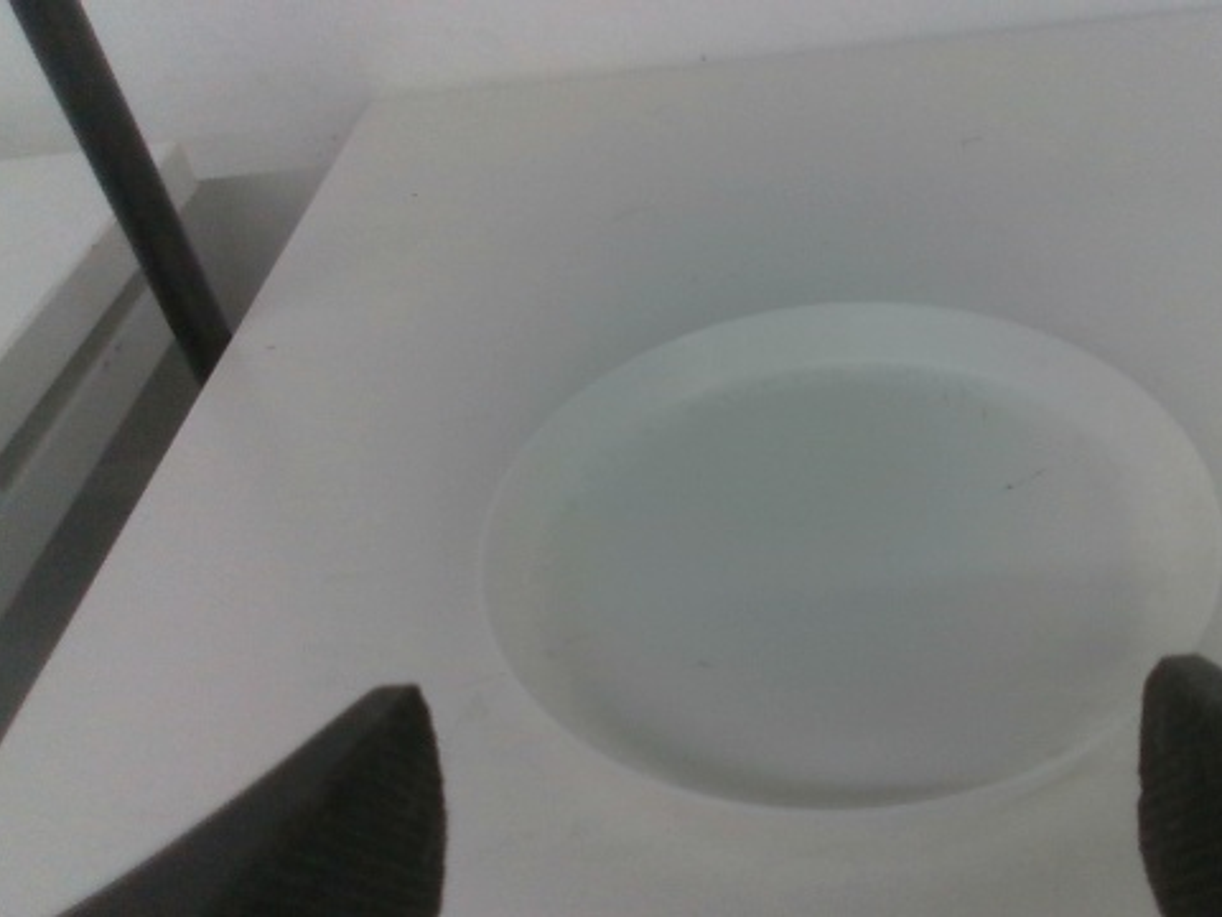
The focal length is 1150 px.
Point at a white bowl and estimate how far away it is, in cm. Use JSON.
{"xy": [854, 548], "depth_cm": 30.8}
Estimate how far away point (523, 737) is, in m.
0.271
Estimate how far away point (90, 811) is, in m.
0.267
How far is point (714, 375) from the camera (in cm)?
36.8
